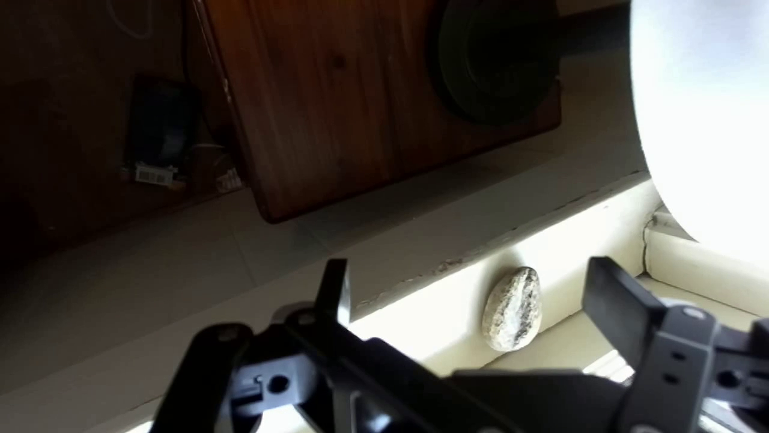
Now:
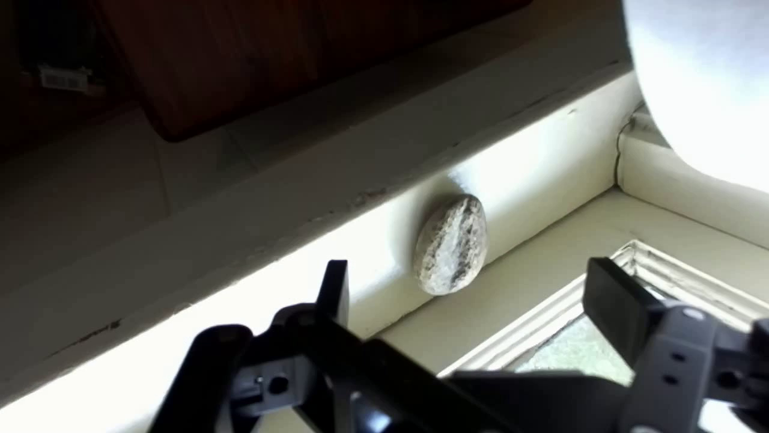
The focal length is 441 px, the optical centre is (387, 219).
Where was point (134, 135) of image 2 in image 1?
[209, 222]
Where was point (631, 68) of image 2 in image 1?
[649, 177]
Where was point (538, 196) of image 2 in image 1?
[580, 275]
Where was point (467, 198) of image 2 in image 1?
[528, 269]
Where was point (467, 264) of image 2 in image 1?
[528, 324]
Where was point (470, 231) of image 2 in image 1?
[530, 295]
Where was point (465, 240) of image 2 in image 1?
[526, 303]
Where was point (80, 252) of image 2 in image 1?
[185, 312]
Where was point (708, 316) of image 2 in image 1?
on the gripper
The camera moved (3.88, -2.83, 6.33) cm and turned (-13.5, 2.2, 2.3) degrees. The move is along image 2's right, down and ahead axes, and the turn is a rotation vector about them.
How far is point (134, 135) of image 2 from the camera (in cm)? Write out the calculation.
Match in image 1: (209, 222)
Lens distortion: small
With the camera's turn undone = (209, 222) rotated by (13.5, -2.2, -2.3) degrees = (182, 123)
Shift in x = 182 - 134 = 48 px
Pixels from centre = 182 - 387 = -205 px
Depth = (focal length · move right - pixels from centre · move ahead) / shift = (441 · 3.88 - (-205) · 6.33) / 48 = (1711.08 - (-1297.65)) / 48 = 3008.73 / 48 = 62.7 cm
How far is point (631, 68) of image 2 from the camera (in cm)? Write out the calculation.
Match in image 1: (649, 177)
Lens distortion: small
With the camera's turn undone = (649, 177) rotated by (13.5, -2.2, -2.3) degrees = (636, 59)
Shift in y = 59 - 68 = -9 px, too small to triangulate
Depth ≈ 27.3 cm
